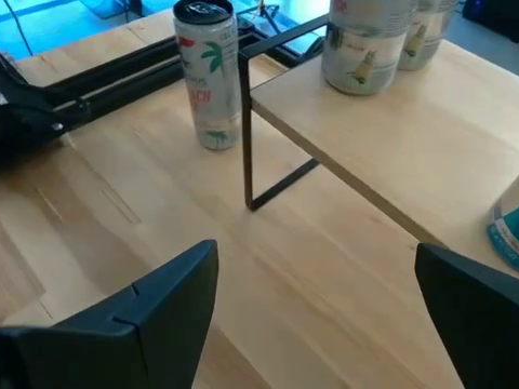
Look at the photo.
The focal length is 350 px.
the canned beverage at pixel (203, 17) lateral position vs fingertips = 0.091 meters to the left
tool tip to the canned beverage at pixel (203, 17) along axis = 0.247 meters
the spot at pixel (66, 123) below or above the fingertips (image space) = above
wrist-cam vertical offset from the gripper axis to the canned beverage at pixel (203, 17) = 0.093 meters up
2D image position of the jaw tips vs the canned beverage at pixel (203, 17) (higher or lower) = lower
